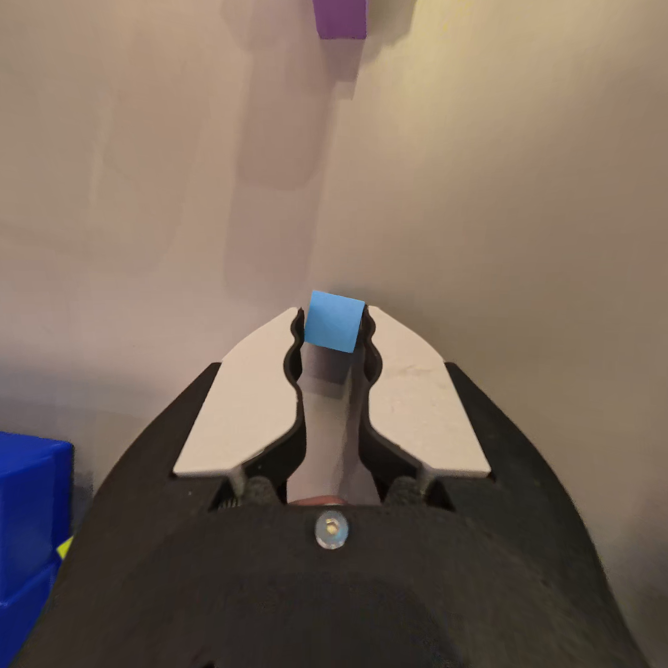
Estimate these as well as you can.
Q: How far from the camera would you say the tilted blue cube at column 333, row 321 is?
A. 26.8 centimetres
B. 13.0 centimetres
A: B
Q: Report the depth difference of the spot at column 140, row 244 with respect to the spot at column 520, row 199.
A. 2.2 centimetres
B. 1.1 centimetres
A: A
Q: whether the spot at column 400, row 381 is farther from the viewer than the spot at column 105, row 343
A. Yes
B. No
A: B
Q: Find the depth of the spot at column 379, row 350.
A. 9.8 centimetres
B. 5.6 centimetres
A: A
Q: Can you tell how far the spot at column 286, row 130 is from the camera?
A. 15.2 centimetres
B. 7.0 centimetres
A: A
